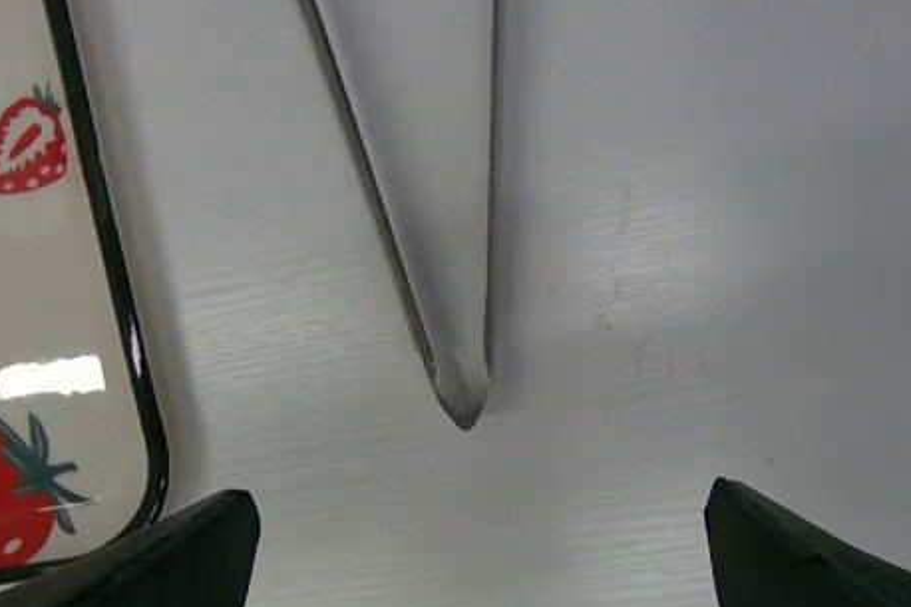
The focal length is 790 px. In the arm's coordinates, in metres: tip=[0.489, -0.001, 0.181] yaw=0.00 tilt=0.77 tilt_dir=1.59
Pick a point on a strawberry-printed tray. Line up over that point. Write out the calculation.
Strawberry-printed tray: pixel (14, 432)
Where the gripper would land: (501, 411)
Offset right in the picture ≈ -0.188 m
Offset up in the picture ≈ -0.006 m
Picture right, in the arm's axes = (cos(yaw), sin(yaw)) = (cos(0.00), sin(0.00)) = (1.000, 0.000)
Picture up, in the arm's axes = (-sin(yaw), cos(yaw)) = (0.000, 1.000)
Move = offset right · picture right + offset up · picture up = -0.188 · (1.000, 0.000) + (-0.006) · (0.000, 1.000) = (-0.188, -0.006) m
New position = tip + move = (0.489, -0.001) + (-0.188, -0.006) = (0.301, -0.007) m
Length of the move = √((-0.188)² + (-0.006)²) = 0.188 m
Already lined up (within 0.02 m)? 0.188 ≥ 0.02, so no
